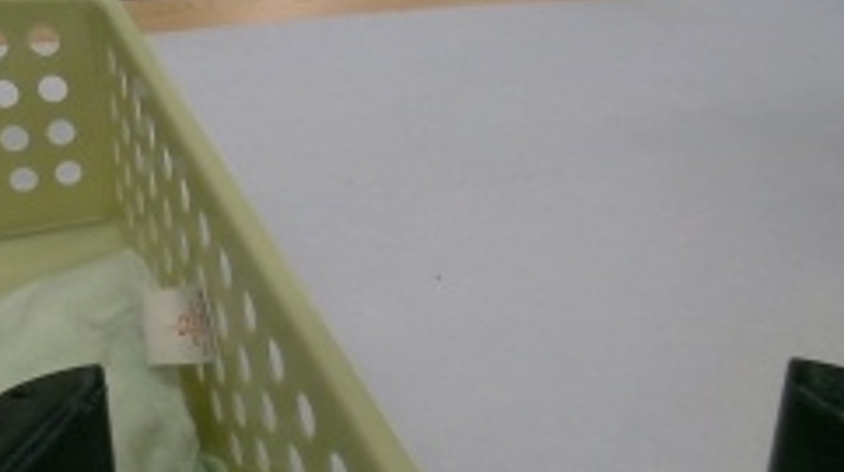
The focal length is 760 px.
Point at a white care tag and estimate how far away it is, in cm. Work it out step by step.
Pixel: (173, 309)
Edge pixels: (174, 287), (182, 360)
Size in pixels = sqrt((182 - 174)**2 + (360 - 287)**2) = 73 px
Real size ~ 2.0 cm
Distance from the camera = focal length * real size / size in pixels = 760 * 2.0 / 73 = 20.8 cm
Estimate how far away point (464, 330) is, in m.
0.267
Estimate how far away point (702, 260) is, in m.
0.313
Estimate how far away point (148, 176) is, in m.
0.220
